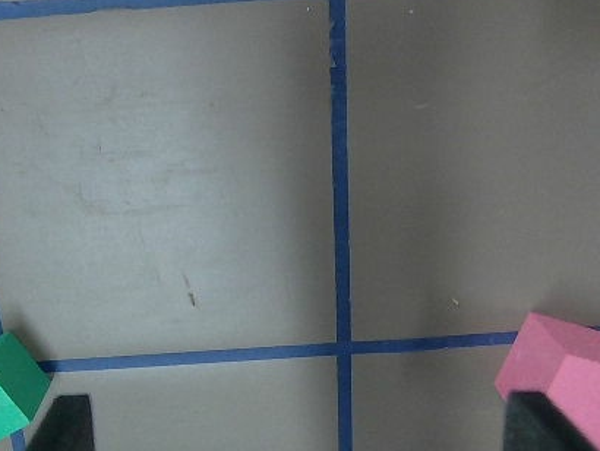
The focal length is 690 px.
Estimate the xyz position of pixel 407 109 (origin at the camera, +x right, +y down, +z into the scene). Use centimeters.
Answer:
(6.7, -7.2, 43.4)

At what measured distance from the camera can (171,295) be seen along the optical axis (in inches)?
18.26

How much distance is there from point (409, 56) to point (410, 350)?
0.661 feet

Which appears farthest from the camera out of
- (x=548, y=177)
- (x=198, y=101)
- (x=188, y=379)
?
(x=188, y=379)

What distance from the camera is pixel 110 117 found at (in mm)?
424

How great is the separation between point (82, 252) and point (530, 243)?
0.299m

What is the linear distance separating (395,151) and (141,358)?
0.741ft

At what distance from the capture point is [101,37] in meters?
0.409

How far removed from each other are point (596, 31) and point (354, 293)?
0.719 ft

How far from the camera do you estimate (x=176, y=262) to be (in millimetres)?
457

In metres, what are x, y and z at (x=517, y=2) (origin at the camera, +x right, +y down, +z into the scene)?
(0.128, -0.132, 0.418)

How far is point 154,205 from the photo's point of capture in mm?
443

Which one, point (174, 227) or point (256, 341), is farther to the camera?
point (256, 341)

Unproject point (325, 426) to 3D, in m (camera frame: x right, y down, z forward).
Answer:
(0.019, 0.148, 0.503)

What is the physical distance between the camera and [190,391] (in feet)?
1.601

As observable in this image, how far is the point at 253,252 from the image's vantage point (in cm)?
45.8

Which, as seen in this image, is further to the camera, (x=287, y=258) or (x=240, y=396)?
(x=240, y=396)

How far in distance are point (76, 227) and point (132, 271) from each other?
0.047 meters

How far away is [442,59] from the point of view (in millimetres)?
426

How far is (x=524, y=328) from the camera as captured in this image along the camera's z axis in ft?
1.579

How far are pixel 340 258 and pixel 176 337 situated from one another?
12.7cm

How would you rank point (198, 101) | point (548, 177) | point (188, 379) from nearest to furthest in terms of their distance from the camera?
point (198, 101) → point (548, 177) → point (188, 379)
